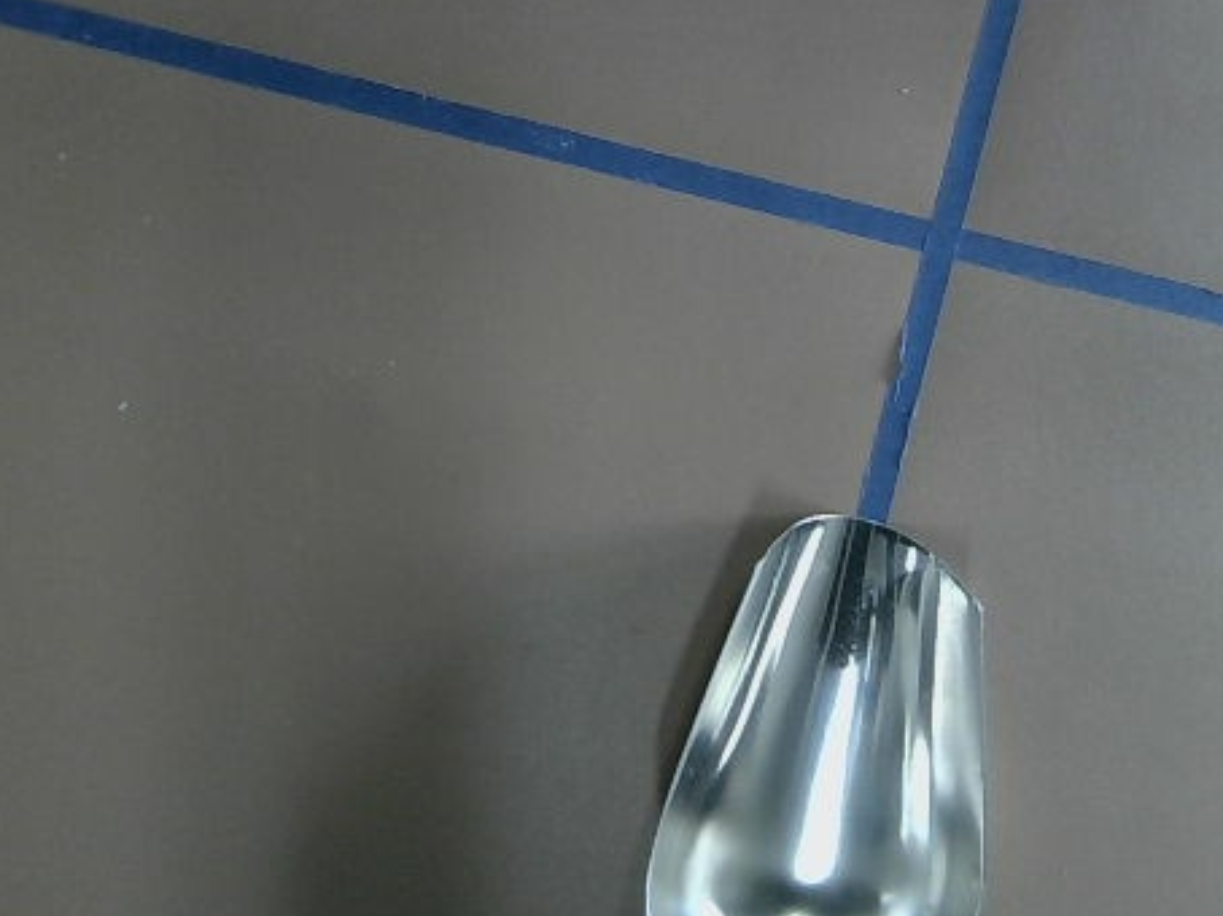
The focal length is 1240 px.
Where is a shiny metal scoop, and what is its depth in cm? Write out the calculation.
Position in the image: (825, 798)
Opposite edges: (693, 728), (981, 728)
Apparent span = 981 − 693 = 288 px
Actual span ≈ 8.7 cm
Distance = focal length × actual span / apparent span = 1240 × 8.7 / 288 = 37.5 cm
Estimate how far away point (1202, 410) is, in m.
0.388
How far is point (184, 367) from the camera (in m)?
0.363
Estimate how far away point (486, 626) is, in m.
0.373
